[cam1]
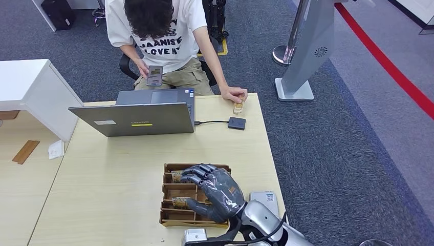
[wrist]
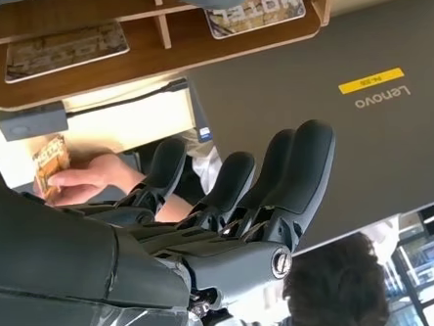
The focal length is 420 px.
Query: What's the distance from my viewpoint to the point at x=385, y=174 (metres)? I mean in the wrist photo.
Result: 0.379m
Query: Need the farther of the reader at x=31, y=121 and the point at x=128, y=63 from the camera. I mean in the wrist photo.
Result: the reader at x=31, y=121
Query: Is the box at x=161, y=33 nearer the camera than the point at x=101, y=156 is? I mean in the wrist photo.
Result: yes
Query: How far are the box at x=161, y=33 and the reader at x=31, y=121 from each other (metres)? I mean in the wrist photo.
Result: 0.301m
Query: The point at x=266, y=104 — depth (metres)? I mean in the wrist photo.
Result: 0.435m
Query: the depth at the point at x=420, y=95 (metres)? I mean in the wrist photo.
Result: 0.420m
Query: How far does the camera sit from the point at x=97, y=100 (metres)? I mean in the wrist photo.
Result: 0.503m
